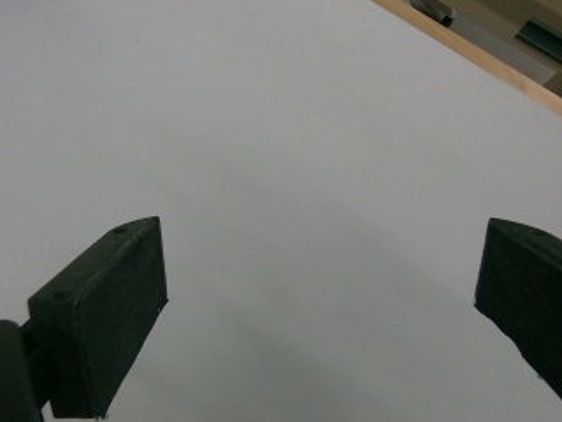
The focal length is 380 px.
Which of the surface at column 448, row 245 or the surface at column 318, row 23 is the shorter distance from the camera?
surface at column 448, row 245
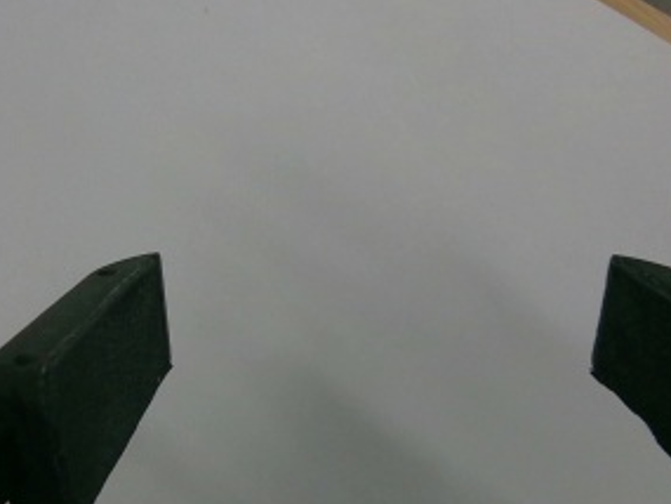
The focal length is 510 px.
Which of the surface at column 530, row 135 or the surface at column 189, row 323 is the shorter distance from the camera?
surface at column 189, row 323
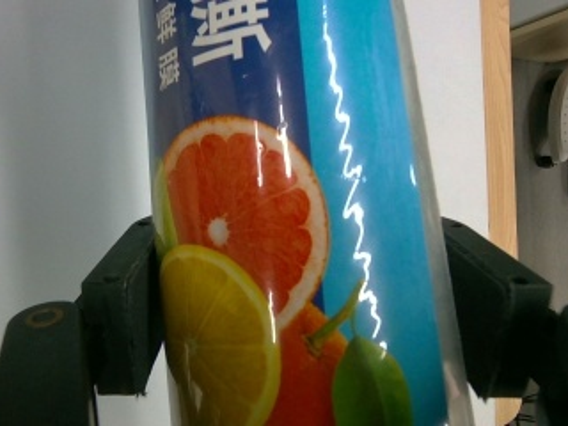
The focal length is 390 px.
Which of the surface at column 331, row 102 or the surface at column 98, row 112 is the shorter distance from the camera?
surface at column 331, row 102
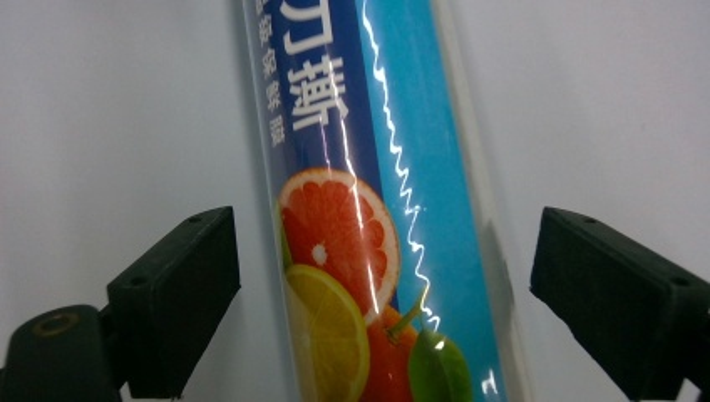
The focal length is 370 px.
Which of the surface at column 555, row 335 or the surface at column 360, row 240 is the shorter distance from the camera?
surface at column 360, row 240
